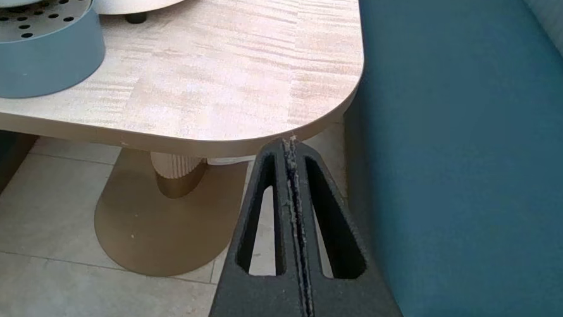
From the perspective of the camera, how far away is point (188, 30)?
1.346 feet

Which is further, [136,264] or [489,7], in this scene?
[489,7]

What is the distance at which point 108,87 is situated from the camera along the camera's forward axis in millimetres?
340

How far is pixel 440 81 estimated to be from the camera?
0.94 meters

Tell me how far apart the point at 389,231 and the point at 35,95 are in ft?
1.78

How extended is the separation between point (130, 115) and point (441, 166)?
602 mm

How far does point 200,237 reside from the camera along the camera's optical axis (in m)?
1.08

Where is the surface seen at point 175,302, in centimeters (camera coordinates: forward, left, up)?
(97.3, 26.0, -34.8)

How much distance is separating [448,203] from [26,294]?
0.95 metres

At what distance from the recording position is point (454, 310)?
0.58 metres

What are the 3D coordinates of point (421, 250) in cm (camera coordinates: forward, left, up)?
(64.0, -20.9, -13.9)

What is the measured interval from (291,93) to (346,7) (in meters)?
0.18

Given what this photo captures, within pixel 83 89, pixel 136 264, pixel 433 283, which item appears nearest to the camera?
pixel 83 89

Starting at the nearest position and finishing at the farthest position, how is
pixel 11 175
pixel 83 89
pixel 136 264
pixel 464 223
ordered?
pixel 83 89 → pixel 464 223 → pixel 136 264 → pixel 11 175

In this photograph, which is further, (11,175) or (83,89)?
(11,175)

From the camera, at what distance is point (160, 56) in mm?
376

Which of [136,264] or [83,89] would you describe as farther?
[136,264]

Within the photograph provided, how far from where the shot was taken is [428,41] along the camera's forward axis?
3.439 ft

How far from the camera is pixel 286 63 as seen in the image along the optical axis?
393 mm

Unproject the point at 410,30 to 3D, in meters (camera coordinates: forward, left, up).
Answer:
(1.077, -0.321, 0.323)

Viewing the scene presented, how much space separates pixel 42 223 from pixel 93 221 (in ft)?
0.44

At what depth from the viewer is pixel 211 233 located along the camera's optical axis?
109.7 centimetres

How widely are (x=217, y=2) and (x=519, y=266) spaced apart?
57.5cm
